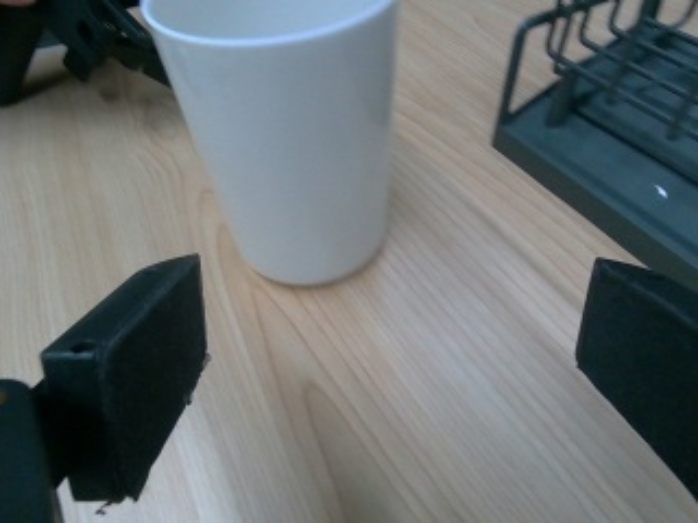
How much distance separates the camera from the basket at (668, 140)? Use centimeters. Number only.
19.8
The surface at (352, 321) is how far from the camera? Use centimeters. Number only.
18.0
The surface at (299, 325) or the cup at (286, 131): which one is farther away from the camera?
surface at (299, 325)
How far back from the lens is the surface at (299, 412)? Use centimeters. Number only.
15.8
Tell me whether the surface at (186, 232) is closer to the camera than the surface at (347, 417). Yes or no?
no
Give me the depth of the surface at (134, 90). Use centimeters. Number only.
29.9
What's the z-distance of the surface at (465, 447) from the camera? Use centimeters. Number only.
14.8
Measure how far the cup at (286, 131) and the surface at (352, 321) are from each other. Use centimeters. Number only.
7.9
